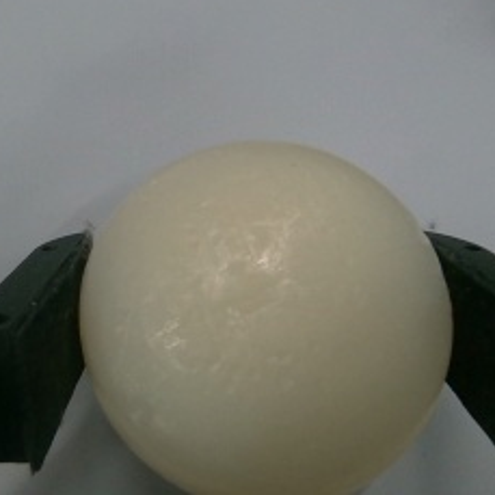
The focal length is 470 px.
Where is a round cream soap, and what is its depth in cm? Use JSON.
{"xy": [266, 325], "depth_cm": 6.7}
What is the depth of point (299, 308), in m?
0.07
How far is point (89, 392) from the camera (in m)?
0.09
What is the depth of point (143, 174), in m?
0.13
